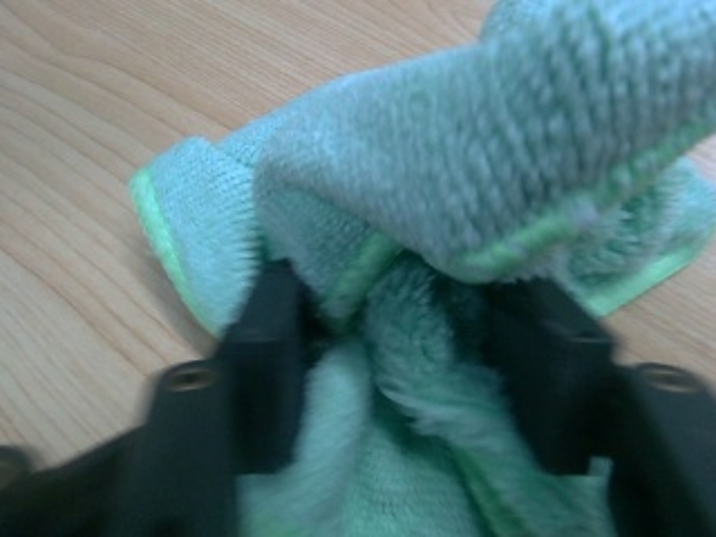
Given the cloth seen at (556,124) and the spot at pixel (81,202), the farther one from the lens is the spot at pixel (81,202).
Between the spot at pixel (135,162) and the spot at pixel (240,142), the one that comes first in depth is the spot at pixel (240,142).
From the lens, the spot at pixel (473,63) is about 6 cm away.
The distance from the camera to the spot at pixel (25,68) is 19 cm.
